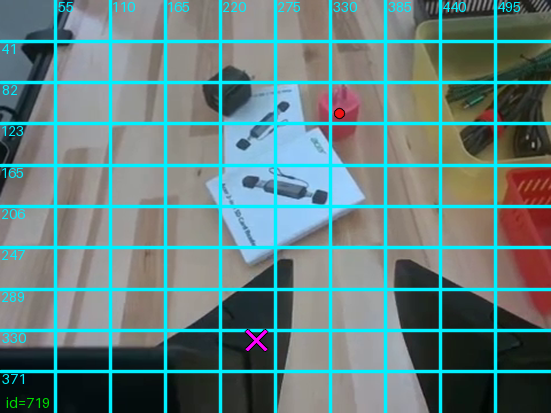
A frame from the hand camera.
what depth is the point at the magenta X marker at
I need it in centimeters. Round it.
6 cm
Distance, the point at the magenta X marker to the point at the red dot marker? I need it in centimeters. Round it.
32 cm
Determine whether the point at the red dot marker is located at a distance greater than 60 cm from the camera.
No
